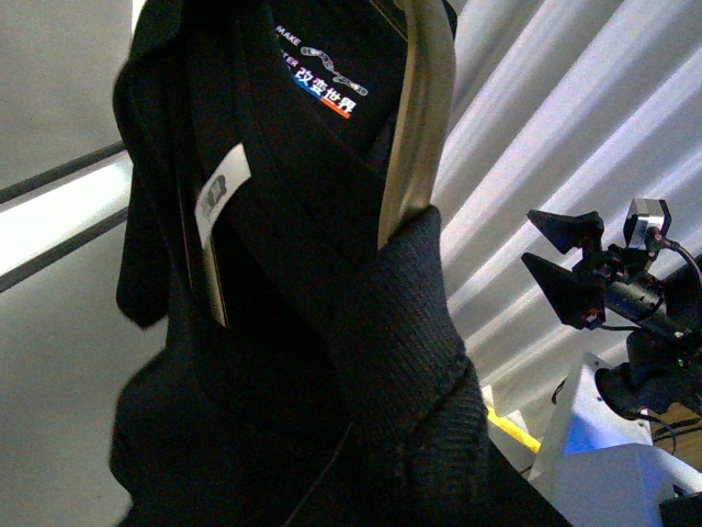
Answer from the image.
Question: From this vantage point, how far off is the white label?
Answer: 6.0 inches

